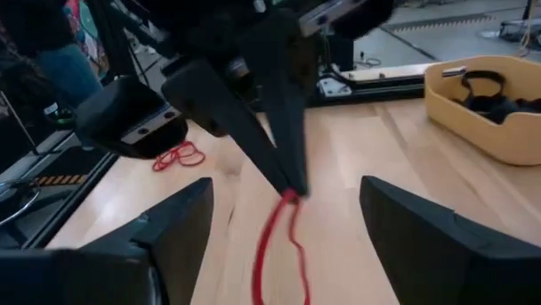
Depth-wise, along the approach, the yellow basket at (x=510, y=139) lies in front of the fingers by 23cm.
To line up with the yellow basket, the gripper must shift right.
